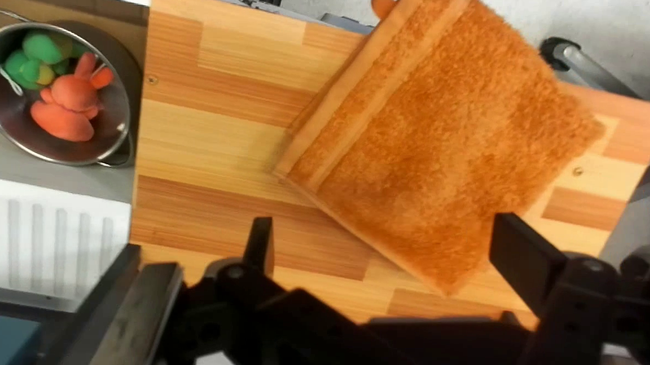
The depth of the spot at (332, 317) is eighty-eight millimetres.
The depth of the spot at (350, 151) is two hundred ninety-five millimetres.
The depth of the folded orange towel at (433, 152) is two hundred ninety-six millimetres.
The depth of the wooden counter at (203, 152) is three hundred eight millimetres.
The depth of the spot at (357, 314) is three hundred sixty-seven millimetres.
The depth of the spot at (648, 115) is three hundred sixteen millimetres.
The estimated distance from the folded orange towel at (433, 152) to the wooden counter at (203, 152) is one hundred seventy-three millimetres.
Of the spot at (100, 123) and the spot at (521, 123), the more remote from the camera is the spot at (100, 123).
